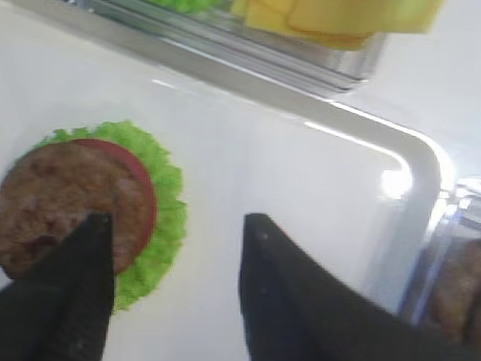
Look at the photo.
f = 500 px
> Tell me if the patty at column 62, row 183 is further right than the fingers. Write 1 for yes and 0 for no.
0
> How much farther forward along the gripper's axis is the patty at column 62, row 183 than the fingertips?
The patty at column 62, row 183 is 17.6cm ahead.
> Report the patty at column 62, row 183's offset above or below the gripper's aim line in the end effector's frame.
Move 5.8cm down.
